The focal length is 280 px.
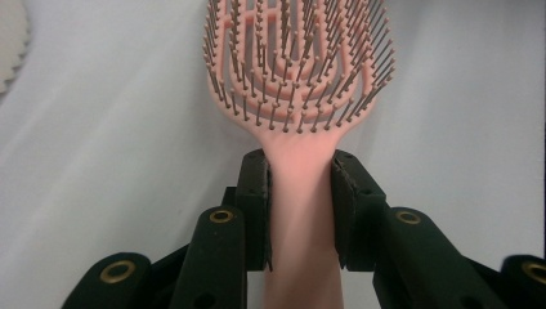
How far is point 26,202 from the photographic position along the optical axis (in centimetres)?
11.7

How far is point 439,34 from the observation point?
167mm

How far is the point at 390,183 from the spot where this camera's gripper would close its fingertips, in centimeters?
5.0

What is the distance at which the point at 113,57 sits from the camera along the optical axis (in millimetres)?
145

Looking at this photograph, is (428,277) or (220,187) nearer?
(428,277)

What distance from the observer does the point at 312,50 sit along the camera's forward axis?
96mm

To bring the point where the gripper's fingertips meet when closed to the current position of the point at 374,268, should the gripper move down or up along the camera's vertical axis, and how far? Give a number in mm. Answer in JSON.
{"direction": "down", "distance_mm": 24}

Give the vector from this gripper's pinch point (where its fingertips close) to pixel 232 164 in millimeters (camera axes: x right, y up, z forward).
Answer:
(-28, 3, 16)

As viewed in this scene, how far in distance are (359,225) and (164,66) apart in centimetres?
12.5

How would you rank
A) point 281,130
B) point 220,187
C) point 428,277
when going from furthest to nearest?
point 220,187, point 281,130, point 428,277

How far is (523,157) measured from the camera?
143mm

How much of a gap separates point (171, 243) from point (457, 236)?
0.127 m

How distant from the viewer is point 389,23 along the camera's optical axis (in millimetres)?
166

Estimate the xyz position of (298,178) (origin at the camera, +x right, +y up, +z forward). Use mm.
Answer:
(8, -7, 87)

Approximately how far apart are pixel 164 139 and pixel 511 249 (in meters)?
0.168

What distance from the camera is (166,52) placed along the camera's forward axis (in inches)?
5.82

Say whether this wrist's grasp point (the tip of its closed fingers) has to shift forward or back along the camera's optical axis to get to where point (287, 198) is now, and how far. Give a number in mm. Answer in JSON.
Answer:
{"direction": "back", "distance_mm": 27}

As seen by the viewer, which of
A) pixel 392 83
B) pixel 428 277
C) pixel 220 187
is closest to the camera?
pixel 428 277

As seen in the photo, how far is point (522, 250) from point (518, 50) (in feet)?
0.388

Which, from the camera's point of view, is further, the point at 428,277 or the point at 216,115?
the point at 216,115

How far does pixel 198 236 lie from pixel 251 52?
0.064 metres

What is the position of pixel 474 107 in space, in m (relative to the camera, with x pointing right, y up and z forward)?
(0.109, 0.026, 0.151)

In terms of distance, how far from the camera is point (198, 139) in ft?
0.435

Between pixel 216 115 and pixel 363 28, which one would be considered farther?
pixel 216 115

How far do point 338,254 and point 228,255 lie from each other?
0.039 metres

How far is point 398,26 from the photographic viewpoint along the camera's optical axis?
16.6cm

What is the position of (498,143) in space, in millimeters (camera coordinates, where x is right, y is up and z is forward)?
(118, 6, 144)
